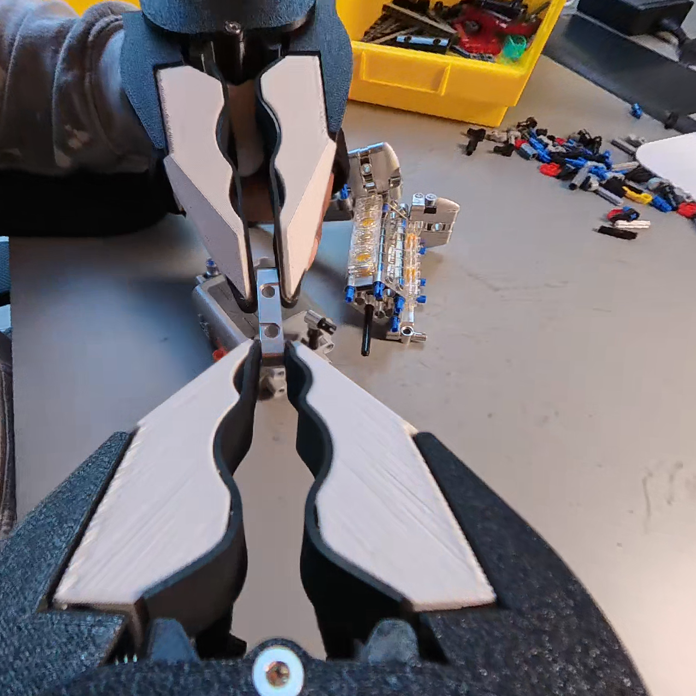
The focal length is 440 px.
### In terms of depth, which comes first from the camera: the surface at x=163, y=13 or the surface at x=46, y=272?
surface at x=163, y=13

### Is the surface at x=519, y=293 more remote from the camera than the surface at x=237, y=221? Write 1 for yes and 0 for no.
1

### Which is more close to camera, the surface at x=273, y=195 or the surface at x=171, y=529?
surface at x=171, y=529

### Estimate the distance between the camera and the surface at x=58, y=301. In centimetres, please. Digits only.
27.3

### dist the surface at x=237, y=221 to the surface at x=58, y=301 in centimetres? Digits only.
19.4

